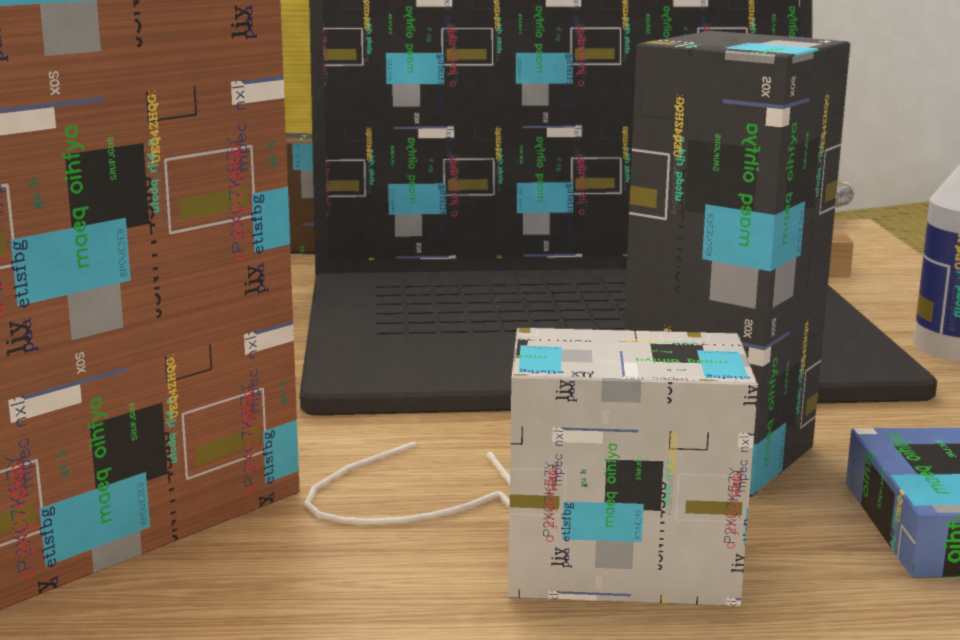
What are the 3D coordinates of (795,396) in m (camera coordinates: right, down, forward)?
(0.149, 0.036, 0.621)

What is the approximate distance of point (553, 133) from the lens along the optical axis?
90.4 centimetres

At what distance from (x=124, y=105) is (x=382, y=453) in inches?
8.73

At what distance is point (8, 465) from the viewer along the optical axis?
0.491 metres

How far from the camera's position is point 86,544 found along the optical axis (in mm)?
524

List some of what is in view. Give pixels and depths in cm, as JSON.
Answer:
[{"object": "box", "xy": [630, 466], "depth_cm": 49.4}]

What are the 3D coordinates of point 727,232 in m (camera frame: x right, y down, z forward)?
(0.108, -0.038, 0.574)

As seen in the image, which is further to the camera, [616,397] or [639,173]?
[639,173]

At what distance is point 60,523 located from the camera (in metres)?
0.513

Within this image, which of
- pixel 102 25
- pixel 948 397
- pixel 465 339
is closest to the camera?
pixel 102 25

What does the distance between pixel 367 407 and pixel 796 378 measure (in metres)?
0.220

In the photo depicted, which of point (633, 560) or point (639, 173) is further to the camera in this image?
point (639, 173)

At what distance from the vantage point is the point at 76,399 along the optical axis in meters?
0.506

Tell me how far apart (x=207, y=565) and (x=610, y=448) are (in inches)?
6.86

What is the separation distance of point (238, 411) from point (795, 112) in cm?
26.9

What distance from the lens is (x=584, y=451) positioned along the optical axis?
0.493m

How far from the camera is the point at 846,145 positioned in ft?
16.156

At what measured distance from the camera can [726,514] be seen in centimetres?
49.7
